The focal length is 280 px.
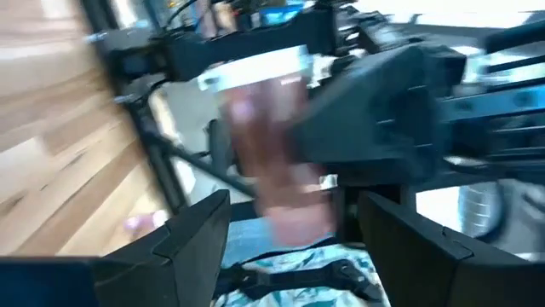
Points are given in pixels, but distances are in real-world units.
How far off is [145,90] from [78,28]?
0.465ft

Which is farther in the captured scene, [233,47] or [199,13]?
[199,13]

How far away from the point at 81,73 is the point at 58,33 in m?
0.059

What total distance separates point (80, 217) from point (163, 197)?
24.2 cm

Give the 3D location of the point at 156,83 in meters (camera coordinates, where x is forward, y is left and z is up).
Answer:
(0.544, 0.234, 0.144)

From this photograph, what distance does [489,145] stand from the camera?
0.469ft

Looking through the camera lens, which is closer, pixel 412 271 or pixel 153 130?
pixel 412 271

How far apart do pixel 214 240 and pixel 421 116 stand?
10.2 centimetres

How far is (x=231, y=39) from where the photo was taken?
507mm

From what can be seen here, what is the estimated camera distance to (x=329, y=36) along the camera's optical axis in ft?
1.454

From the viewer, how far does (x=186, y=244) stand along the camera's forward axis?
0.208 feet

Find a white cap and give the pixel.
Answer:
[255,69]

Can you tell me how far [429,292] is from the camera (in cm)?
6.7

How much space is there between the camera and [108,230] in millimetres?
430

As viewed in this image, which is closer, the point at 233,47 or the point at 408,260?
the point at 408,260

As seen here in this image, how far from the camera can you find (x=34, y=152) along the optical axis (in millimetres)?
327

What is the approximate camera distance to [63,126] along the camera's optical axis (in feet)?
1.235

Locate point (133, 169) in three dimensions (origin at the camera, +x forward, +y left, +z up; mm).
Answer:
(523, 269, -26)
